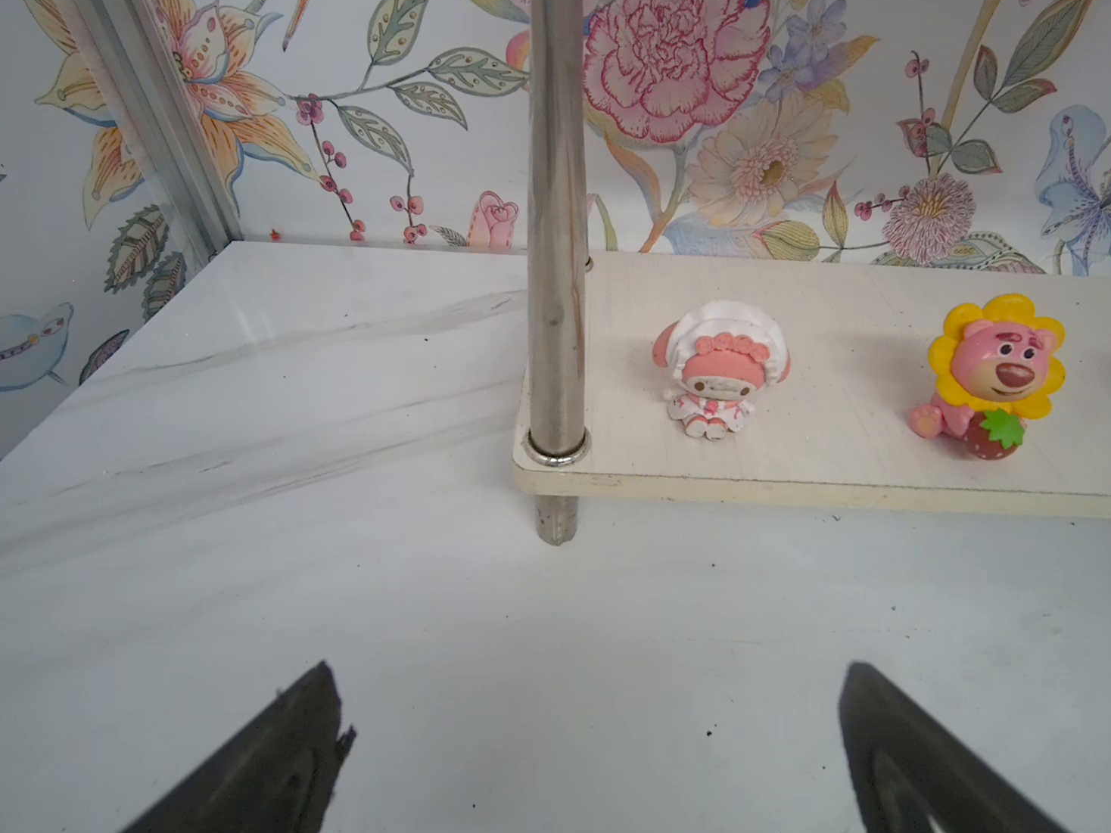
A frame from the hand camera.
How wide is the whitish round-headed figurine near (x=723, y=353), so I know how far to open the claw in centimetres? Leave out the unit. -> 4.4
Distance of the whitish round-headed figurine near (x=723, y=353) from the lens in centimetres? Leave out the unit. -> 21.1
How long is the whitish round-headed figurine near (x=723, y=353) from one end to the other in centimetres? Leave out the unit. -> 6.3
